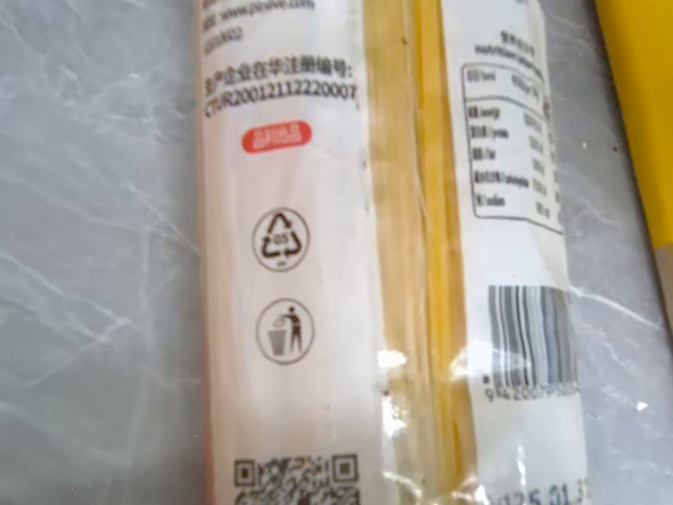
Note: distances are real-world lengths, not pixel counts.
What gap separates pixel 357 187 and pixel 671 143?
0.089m

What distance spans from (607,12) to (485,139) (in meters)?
0.072

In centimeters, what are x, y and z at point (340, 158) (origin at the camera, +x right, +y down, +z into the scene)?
(0.1, -1.6, 10.0)

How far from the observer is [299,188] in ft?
0.325

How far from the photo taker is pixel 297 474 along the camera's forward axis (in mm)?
90

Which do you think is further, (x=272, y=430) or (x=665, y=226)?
(x=665, y=226)

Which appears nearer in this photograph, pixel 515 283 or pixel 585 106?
pixel 515 283

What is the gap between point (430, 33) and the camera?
0.108 m

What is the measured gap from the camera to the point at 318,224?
9.7cm

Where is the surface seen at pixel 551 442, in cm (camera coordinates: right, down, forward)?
(4.1, 3.4, 9.2)

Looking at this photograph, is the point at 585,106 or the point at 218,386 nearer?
the point at 218,386

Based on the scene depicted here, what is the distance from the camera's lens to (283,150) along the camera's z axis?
0.101 meters

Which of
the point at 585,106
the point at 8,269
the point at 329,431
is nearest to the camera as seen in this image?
the point at 329,431

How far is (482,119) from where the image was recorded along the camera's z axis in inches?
4.13

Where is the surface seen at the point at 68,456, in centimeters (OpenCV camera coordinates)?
(-5.4, 3.9, 11.0)

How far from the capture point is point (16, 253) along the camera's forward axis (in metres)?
0.117

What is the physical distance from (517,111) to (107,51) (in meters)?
0.092

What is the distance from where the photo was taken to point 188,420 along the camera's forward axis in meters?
0.115

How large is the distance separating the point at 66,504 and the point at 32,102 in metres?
0.080

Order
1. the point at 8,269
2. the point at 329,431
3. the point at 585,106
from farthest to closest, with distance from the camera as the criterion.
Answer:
the point at 585,106
the point at 8,269
the point at 329,431

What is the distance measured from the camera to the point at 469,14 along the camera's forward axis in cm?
11.0

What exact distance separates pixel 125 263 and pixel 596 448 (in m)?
0.123
